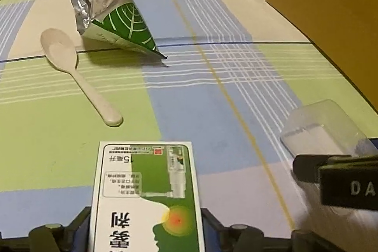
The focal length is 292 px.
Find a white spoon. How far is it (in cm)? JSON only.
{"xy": [75, 75], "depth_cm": 26.6}
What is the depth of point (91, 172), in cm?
19.6
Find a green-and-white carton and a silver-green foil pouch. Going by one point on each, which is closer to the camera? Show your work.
Green-and-white carton: pixel (145, 192), depth ≈ 14.3 cm
Silver-green foil pouch: pixel (113, 16), depth ≈ 26.1 cm
Comparison: 14.3 < 26.1
Closer: green-and-white carton
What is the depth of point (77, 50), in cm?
29.7
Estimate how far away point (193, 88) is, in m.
0.259
